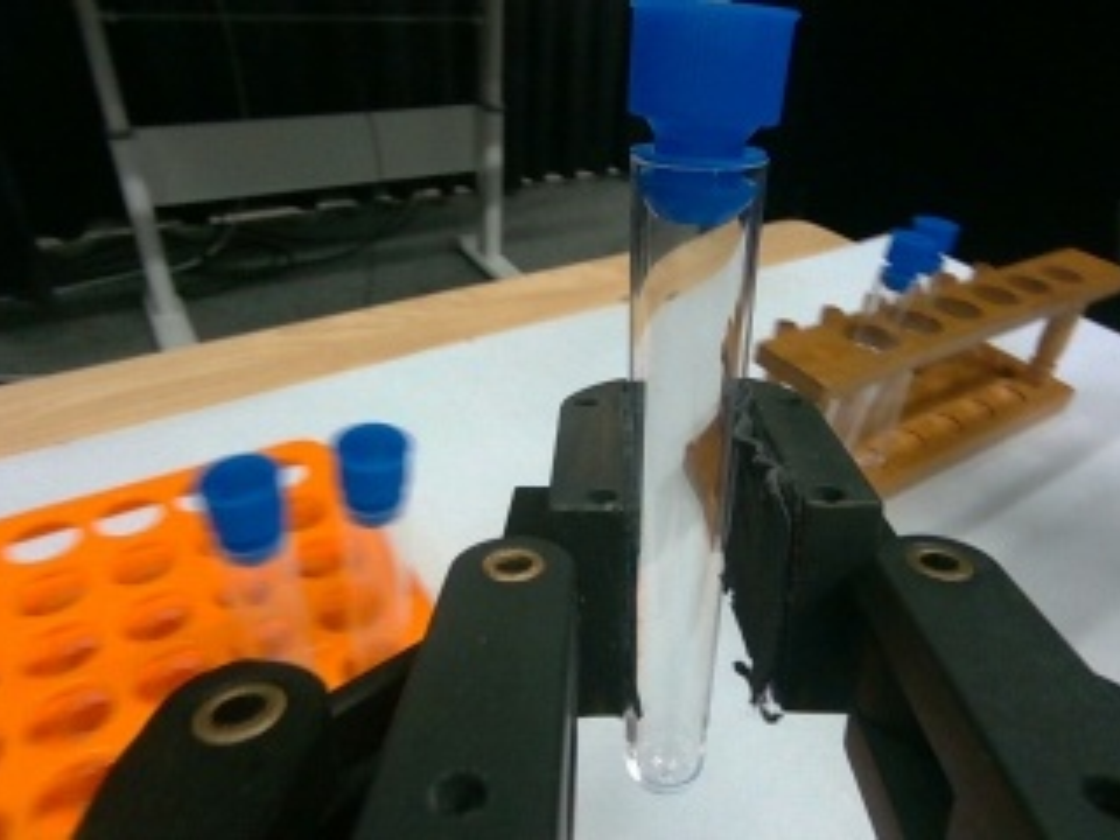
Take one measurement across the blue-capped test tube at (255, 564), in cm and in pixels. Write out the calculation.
Physical span ≈ 1.4 cm
Edge pixels: (224, 571), (292, 557)
Span in pixels = sqrt((292 - 224)^2 + (571 - 557)^2) = 69 px
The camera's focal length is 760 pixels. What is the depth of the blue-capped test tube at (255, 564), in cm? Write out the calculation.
Distance = focal length * physical span / span in pixels = 760 * 1.4 / 69 = 15.4 cm
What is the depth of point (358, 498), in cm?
16.2
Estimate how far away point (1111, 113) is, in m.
0.970
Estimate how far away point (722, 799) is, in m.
0.229
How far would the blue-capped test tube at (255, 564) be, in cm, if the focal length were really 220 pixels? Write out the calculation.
Distance = focal length * physical span / span in pixels = 220 * 1.4 / 69 = 4.5 cm
